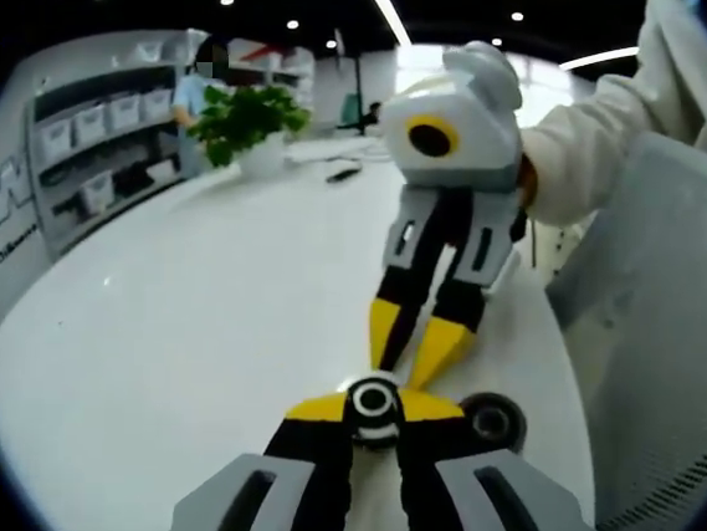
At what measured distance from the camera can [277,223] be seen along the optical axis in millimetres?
381

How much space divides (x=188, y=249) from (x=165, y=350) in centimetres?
20.9

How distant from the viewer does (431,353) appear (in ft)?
0.413

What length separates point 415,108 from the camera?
0.362ft

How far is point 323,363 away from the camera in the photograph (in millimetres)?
163

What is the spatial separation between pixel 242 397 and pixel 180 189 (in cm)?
98.2

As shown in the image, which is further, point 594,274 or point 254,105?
point 254,105

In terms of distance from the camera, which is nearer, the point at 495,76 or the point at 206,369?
the point at 495,76

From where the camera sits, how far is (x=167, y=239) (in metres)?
0.390

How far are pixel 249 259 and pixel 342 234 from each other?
0.117 metres

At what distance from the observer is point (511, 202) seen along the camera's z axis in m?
0.128

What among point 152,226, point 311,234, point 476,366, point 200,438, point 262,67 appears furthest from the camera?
point 262,67

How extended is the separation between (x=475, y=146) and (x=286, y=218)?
325mm

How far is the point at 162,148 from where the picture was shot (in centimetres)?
199.6

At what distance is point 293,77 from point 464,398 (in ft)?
14.569

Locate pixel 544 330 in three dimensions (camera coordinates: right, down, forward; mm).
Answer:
(148, 50, 162)

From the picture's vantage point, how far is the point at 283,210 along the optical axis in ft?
1.407

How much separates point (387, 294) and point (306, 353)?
69 mm

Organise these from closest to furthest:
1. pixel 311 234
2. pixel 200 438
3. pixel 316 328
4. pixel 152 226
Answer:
pixel 200 438 < pixel 316 328 < pixel 311 234 < pixel 152 226

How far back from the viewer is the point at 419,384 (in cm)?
12.5

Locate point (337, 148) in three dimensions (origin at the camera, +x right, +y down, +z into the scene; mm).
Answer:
(-78, -529, 1118)

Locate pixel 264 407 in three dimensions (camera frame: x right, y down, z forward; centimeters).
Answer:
(-5.5, 8.4, 13.5)

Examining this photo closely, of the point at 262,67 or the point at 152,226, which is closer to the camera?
the point at 152,226
